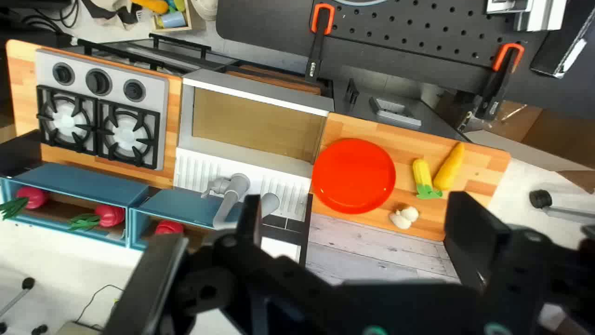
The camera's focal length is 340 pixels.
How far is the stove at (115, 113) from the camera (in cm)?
77.6
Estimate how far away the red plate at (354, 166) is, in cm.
72.5
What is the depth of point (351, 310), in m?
0.075
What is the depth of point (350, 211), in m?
0.775
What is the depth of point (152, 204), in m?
0.738
